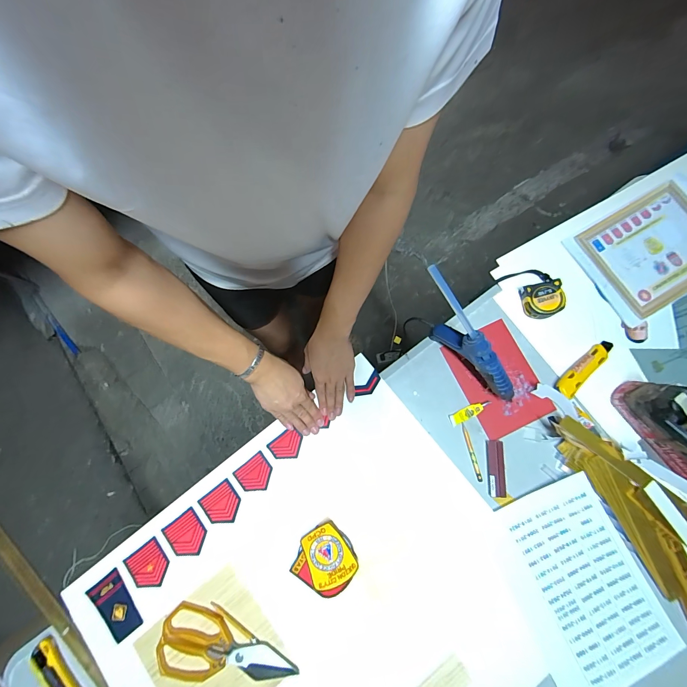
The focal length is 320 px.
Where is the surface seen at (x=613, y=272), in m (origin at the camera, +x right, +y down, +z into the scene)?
(0.522, -0.137, 0.619)

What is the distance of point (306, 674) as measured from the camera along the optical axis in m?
0.511

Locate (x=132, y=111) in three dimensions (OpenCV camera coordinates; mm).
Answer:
(-123, -136, 187)

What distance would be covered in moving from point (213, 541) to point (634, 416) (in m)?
0.763

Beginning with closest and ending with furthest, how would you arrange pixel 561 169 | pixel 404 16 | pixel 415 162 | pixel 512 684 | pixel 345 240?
pixel 404 16
pixel 415 162
pixel 345 240
pixel 512 684
pixel 561 169

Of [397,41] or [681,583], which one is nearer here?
[397,41]

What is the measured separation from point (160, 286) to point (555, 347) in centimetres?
70.0

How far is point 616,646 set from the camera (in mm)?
514

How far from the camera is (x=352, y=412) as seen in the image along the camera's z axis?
611mm

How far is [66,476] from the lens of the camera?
131.6 centimetres

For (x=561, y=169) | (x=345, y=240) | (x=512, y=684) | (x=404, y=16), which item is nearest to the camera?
(x=404, y=16)

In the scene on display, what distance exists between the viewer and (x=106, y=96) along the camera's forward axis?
0.177 meters

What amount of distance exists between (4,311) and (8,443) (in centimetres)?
54.8

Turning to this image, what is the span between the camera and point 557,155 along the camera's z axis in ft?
4.910

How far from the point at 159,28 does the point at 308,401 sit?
490 millimetres

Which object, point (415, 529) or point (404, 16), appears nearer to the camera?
point (404, 16)

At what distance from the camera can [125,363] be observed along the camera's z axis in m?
1.366

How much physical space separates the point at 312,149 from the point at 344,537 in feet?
1.872

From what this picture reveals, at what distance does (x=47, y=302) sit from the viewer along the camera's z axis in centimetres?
140.6

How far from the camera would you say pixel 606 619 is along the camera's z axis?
0.523 metres

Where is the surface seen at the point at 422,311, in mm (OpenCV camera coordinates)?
(333, -136, 1345)

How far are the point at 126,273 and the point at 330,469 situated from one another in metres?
0.448

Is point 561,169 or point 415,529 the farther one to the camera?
point 561,169
